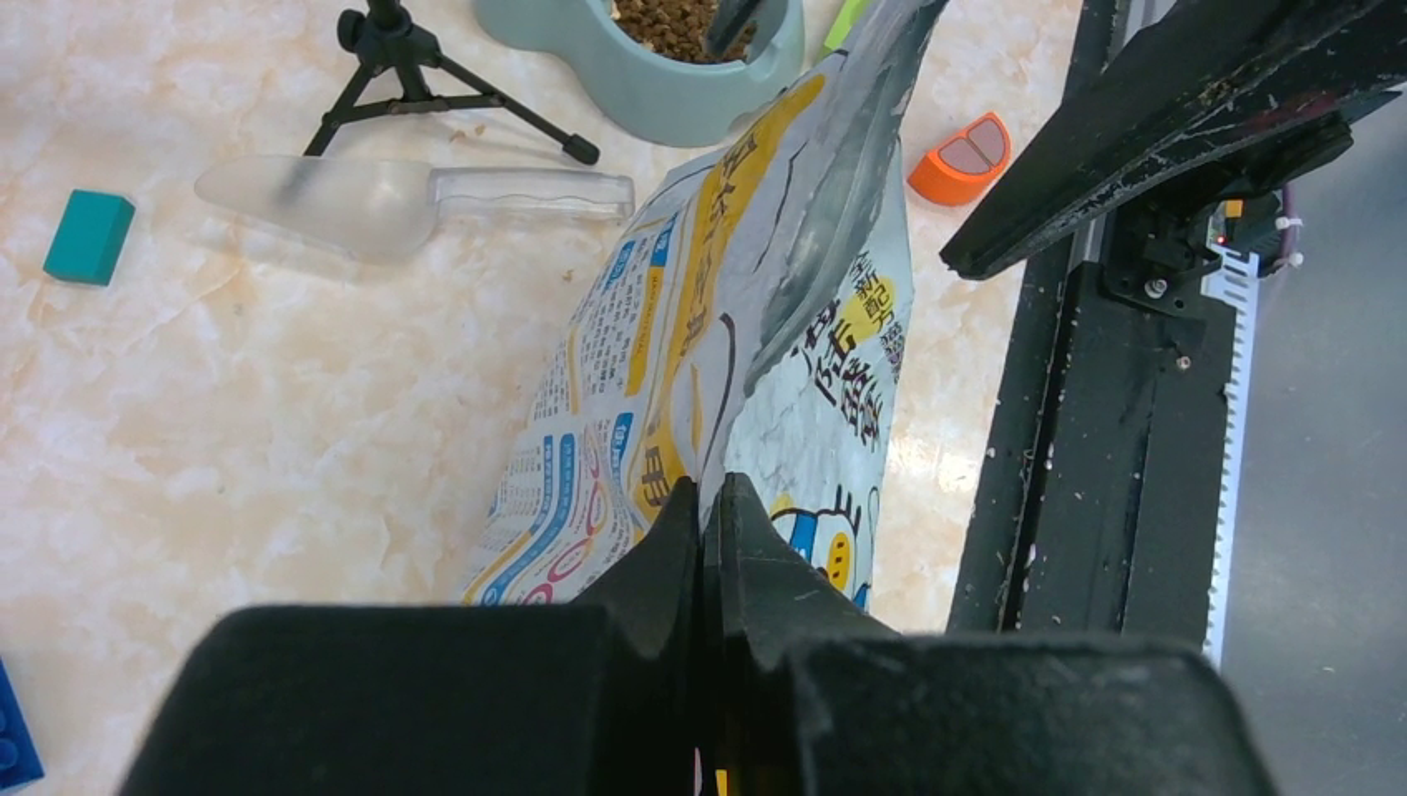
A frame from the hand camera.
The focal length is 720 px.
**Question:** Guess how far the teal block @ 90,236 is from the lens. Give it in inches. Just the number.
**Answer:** 15.1

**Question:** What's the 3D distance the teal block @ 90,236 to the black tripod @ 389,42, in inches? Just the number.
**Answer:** 7.6

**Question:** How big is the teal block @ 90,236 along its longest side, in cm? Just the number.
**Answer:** 5.0

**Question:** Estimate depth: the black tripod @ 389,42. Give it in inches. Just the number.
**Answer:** 14.8

